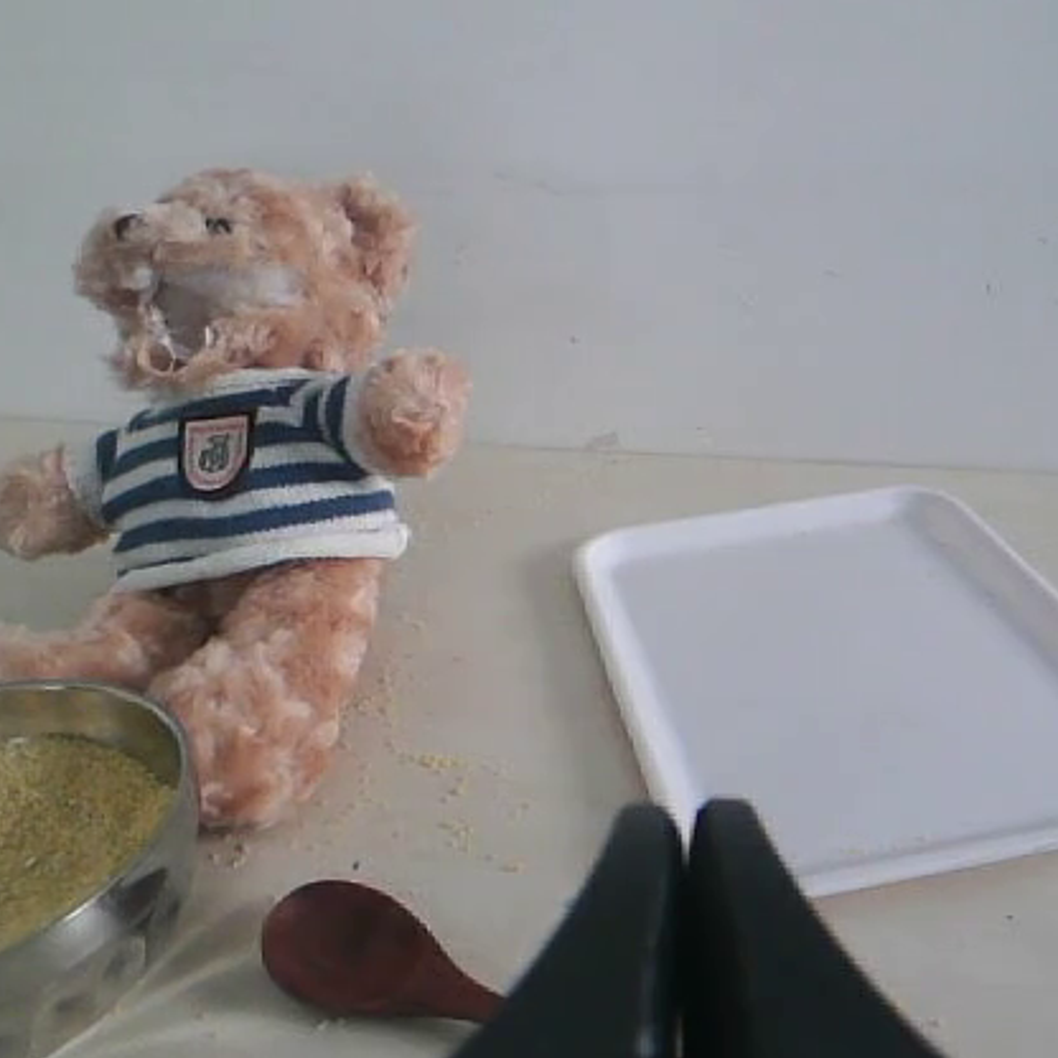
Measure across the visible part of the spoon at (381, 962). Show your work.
Actual size ≈ 3.3 cm
Edge pixels: (355, 1016), (408, 911)
Size in the image = √((408 - 355)² + (1016 - 911)²) = 118 px
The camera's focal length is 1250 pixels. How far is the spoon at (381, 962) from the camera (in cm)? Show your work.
Distance from the camera = focal length · actual size / size in the image = 1250 · 3.3 / 118 = 35.0 cm
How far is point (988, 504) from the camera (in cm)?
64.6
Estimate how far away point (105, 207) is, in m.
0.708
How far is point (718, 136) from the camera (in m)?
0.619
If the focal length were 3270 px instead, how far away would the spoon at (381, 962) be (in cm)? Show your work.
Distance from the camera = focal length · actual size / size in the image = 3270 · 3.3 / 118 = 91.4 cm
